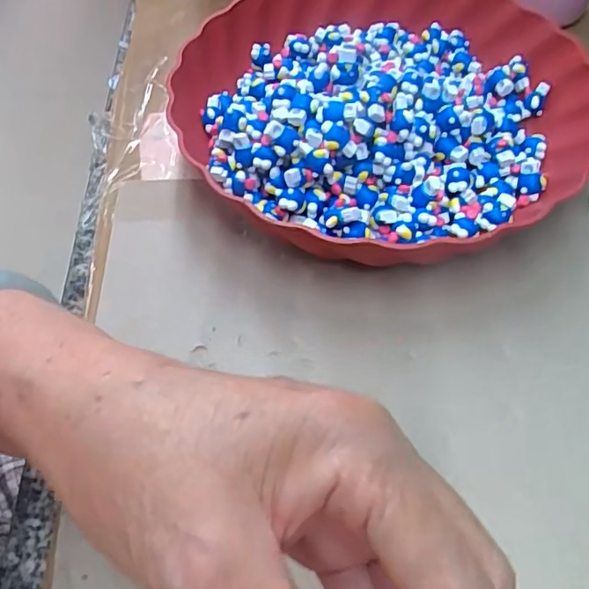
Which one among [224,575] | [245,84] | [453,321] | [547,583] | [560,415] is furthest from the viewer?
[245,84]

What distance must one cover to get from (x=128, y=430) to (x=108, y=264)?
223 mm

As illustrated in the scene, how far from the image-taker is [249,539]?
13.1 centimetres

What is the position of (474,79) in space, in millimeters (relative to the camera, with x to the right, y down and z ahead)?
(118, -141, 387)

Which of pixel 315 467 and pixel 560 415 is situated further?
pixel 560 415

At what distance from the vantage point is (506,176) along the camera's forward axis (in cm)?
35.1

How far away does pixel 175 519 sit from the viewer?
130 mm

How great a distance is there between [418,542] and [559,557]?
0.15 metres

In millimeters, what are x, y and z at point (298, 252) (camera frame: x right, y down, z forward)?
(2, -23, 328)

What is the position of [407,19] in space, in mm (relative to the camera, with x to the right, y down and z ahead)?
(81, -197, 421)

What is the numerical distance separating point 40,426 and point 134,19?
0.42m

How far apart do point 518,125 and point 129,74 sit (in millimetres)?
276

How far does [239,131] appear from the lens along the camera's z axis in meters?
0.33

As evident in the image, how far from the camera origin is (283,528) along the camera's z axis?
13.5cm

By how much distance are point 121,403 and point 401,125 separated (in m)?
0.23

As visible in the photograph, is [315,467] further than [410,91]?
No

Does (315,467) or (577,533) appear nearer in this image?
(315,467)

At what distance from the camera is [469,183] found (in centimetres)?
33.2

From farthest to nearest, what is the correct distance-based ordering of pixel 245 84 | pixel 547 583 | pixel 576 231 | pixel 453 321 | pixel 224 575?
pixel 245 84, pixel 576 231, pixel 453 321, pixel 547 583, pixel 224 575

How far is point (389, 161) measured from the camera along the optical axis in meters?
0.32

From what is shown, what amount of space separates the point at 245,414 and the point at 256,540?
27 millimetres

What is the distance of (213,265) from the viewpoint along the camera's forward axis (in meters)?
0.34

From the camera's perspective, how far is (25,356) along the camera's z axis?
16.8 cm
